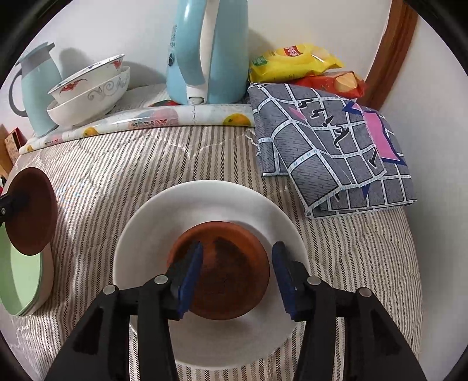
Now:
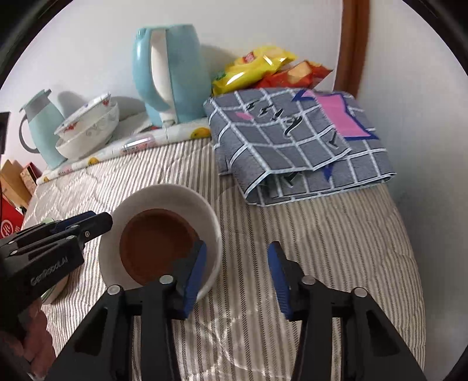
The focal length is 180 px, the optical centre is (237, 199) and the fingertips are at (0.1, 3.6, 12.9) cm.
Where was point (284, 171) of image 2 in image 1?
[347, 187]
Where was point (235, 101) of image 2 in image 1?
[287, 95]
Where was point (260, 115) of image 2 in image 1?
[312, 117]
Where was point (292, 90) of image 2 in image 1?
[342, 99]
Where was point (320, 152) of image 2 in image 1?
[363, 170]
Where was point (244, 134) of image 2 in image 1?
[308, 137]
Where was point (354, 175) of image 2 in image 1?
[385, 197]
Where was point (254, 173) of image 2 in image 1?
[324, 186]
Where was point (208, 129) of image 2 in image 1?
[248, 118]
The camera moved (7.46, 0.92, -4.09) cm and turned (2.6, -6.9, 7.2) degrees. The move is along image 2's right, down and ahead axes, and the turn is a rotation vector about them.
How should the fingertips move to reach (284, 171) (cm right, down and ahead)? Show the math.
Match in image 1: (347, 187)
Lens distortion: too large to triangulate
Estimated depth ≈ 18.0 cm
Right of the camera = (x - centre x) · depth / focal length = (284 - 237) · 18.0 / 180 = 4.7 cm
Down from the camera = (y - centre y) · depth / focal length = (171 - 199) · 18.0 / 180 = -2.8 cm
From the fingertips = (right, down, depth) - fingertips = (4.7, -2.8, 18.0) - (0.1, 3.6, 12.9) = (4.6, -6.4, 5.1) cm
Between the fingers? no
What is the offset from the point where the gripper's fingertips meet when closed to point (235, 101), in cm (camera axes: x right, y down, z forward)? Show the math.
Match in image 1: (287, 95)
Lens distortion: too large to triangulate
Estimated depth ≈ 24.0 cm
Right of the camera ≈ -0.3 cm
Down from the camera ≈ -14.6 cm
From the fingertips = (right, down, depth) - fingertips = (-0.3, -14.6, 24.0) - (0.1, 3.6, 12.9) = (-0.4, -18.2, 11.1) cm
Between the fingers? no
